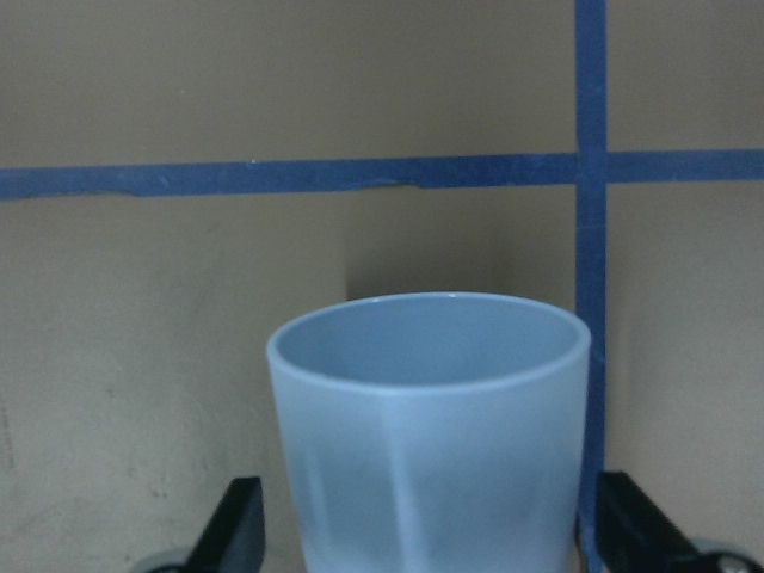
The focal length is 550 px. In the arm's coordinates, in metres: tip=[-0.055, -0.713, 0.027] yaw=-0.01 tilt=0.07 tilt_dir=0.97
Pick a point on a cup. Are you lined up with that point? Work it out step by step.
Cup: pixel (431, 408)
Going straight down, the gripper lands at: (425, 487)
Error right in the picture: about -0.003 m
Error up in the picture: about 0.036 m
Picture right, in the arm's axes = (cos(yaw), sin(yaw)) = (cos(-0.01), sin(-0.01)) = (1.000, -0.010)
Picture up, in the arm's axes = (-sin(yaw), cos(yaw)) = (0.010, 1.000)
Move = error right * picture right + error up * picture up = -0.003 * (1.000, -0.010) + 0.036 * (0.010, 1.000) = (-0.003, 0.036) m
New position = tip + move = (-0.055, -0.713) + (-0.003, 0.036) = (-0.058, -0.677) m
Distance to move = sqrt((-0.003)^2 + 0.036^2) = 0.036 m
Lined up (within 0.02 m)? 0.036 >= 0.02, so no
